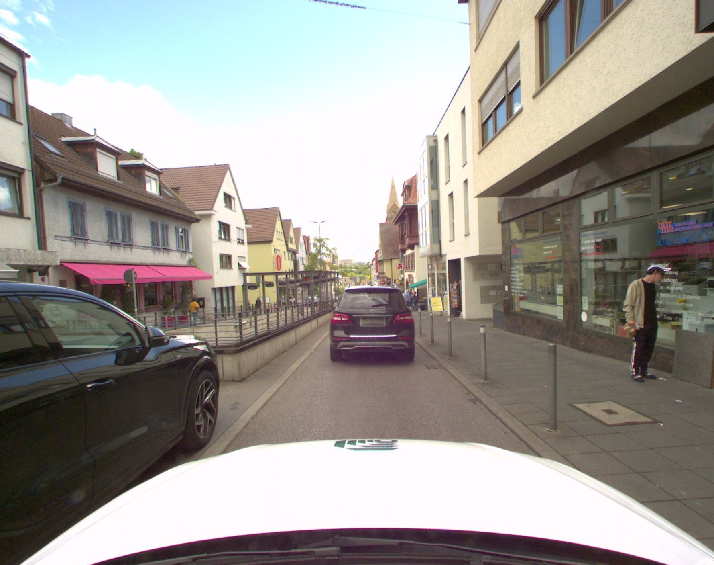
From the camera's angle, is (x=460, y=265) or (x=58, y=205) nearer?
(x=58, y=205)

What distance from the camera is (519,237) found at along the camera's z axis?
39.8 feet

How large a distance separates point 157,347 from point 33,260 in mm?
14339

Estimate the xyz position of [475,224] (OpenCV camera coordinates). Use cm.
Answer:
(488, -236, 1604)

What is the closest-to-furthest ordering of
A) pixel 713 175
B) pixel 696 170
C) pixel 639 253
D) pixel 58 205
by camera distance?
1. pixel 713 175
2. pixel 696 170
3. pixel 639 253
4. pixel 58 205

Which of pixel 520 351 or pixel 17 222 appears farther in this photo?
pixel 17 222

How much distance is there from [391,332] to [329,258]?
1208 inches

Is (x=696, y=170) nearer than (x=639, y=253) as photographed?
Yes

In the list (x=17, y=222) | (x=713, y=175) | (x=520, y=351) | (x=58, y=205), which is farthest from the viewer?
(x=58, y=205)

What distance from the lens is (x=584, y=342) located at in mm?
8233

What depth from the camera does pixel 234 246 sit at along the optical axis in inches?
1411

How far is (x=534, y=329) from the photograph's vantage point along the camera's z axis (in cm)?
1056

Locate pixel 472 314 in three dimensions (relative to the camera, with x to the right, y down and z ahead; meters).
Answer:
(5.39, 1.51, 18.06)

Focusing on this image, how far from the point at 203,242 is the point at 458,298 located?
20.6 metres

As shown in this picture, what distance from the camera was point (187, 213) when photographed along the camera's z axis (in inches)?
1040

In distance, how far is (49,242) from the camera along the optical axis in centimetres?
1555

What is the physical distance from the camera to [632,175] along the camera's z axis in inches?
259

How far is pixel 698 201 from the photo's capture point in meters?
5.28

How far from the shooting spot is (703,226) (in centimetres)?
526

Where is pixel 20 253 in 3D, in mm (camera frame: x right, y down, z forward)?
(-11209, -939, 13099)

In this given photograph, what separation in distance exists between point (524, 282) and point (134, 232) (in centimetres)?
1970

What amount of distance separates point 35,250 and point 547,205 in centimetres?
1756

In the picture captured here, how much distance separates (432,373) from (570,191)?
4.95 metres
